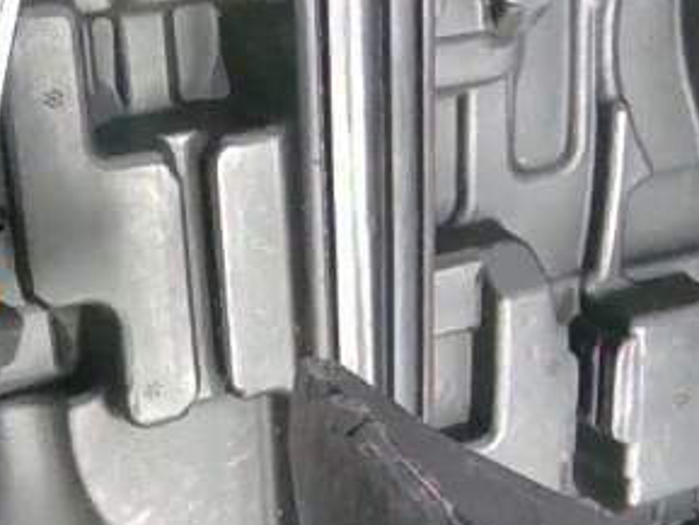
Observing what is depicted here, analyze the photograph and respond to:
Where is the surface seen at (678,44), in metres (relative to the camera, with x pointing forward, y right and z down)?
(0.241, 0.067, -0.046)

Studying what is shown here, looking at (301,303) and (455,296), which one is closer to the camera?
(301,303)

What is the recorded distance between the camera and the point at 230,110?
0.610ft

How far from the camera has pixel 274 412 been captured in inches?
8.15

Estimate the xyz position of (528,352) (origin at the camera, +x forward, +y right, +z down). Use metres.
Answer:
(0.225, 0.034, 0.018)

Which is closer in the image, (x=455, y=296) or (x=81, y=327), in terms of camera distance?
(x=81, y=327)

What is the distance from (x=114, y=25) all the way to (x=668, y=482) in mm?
166

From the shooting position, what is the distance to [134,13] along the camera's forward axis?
0.170 metres

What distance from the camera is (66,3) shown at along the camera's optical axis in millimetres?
159

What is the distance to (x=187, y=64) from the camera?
180mm

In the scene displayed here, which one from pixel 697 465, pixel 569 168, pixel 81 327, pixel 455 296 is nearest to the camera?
pixel 81 327

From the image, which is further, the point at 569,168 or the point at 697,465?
the point at 697,465

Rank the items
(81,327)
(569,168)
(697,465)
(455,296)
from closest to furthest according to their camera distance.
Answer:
(81,327), (455,296), (569,168), (697,465)

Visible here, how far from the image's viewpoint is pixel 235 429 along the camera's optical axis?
0.204 metres

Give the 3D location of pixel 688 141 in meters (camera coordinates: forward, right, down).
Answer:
(0.252, 0.072, -0.027)

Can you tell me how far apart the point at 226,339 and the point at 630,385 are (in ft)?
0.318

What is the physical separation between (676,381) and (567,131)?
60mm

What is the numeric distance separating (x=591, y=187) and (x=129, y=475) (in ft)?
0.390

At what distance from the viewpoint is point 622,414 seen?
0.806ft

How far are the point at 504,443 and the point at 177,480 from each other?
7.0cm

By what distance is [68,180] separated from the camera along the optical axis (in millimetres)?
167

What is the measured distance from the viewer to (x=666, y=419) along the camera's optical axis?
0.825 feet
